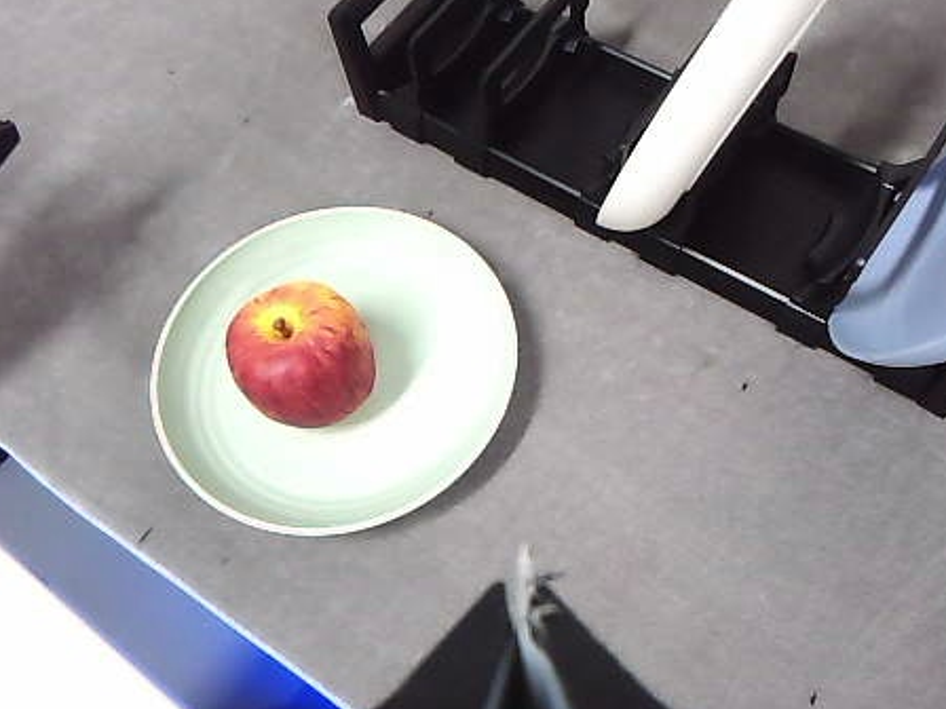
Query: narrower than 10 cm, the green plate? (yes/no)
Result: No
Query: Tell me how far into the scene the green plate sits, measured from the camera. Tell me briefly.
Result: It's about 54.3 cm away.
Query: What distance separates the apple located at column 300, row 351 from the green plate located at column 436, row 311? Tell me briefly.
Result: Looks like 10.1 cm.
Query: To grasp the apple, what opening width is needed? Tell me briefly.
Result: Roughly 6.9 cm.
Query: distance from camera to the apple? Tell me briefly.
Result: It's roughly 46.7 cm from the lens.
